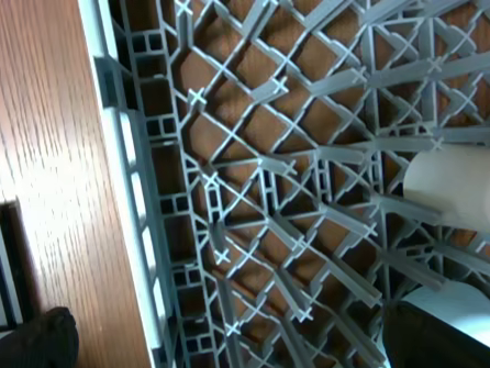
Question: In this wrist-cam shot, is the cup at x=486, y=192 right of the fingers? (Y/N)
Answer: Y.

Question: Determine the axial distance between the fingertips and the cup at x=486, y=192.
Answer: 5.9 inches.

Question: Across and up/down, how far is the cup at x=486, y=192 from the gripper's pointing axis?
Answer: Right: 7.1 inches and down: 1.2 inches.

